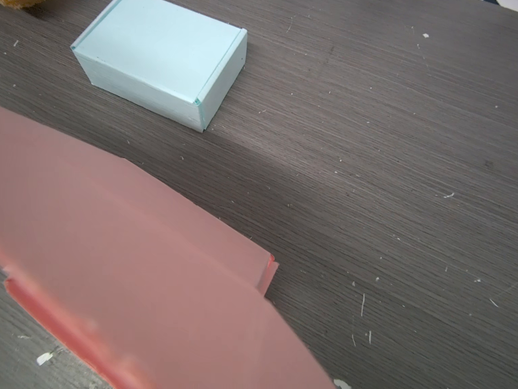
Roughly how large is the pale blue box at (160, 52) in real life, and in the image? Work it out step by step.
Actual size ≈ 15.9 cm
Endpoints: (92, 22), (231, 84)
Size in the image = √((231 - 92)² + (84 - 22)²) = 152 px
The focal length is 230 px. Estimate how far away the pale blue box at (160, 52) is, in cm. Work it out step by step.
Distance from the camera = focal length × actual size / size in the image = 230 × 15.9 / 152 = 24.1 cm
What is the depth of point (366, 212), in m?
0.216
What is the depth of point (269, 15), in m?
0.309
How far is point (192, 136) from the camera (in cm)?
24.3
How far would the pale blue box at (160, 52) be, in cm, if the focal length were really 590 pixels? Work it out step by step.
Distance from the camera = focal length × actual size / size in the image = 590 × 15.9 / 152 = 61.7 cm
